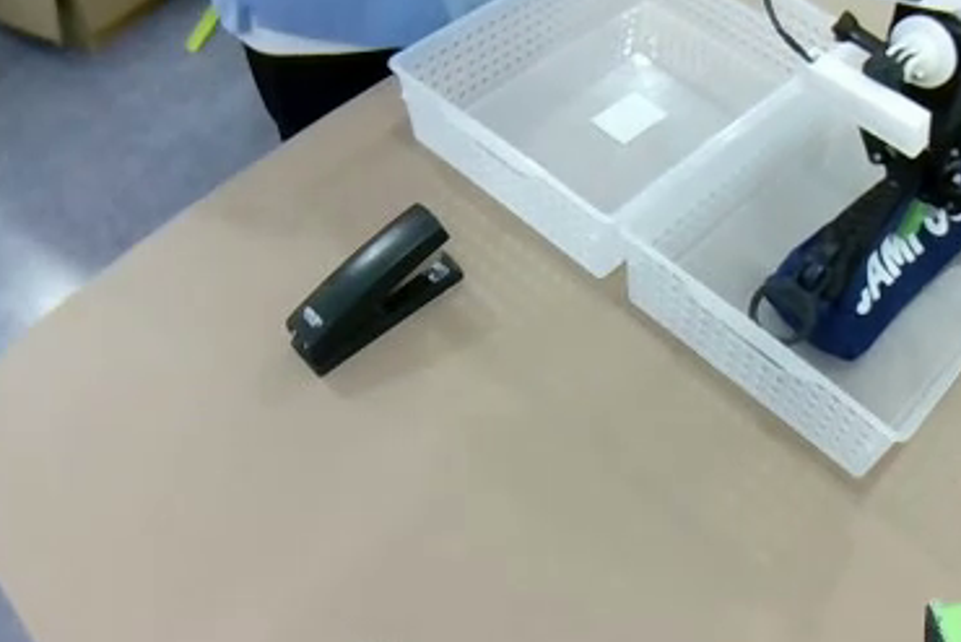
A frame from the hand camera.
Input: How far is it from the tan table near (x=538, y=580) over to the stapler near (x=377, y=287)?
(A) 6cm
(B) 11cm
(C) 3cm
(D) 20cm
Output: D
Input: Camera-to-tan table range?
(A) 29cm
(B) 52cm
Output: B
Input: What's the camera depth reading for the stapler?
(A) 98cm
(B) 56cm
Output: B
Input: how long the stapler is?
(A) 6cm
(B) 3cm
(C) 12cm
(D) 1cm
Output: C
